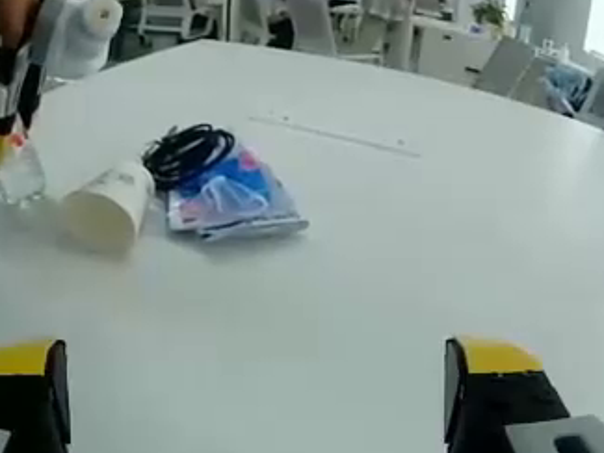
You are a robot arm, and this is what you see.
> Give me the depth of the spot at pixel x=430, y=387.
About 10.3 in.
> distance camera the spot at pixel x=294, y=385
About 10.1 in.
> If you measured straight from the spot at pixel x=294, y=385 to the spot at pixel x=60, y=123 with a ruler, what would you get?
About 22.0 in.
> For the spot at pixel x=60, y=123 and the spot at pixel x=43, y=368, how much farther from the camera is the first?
About 18.1 in.
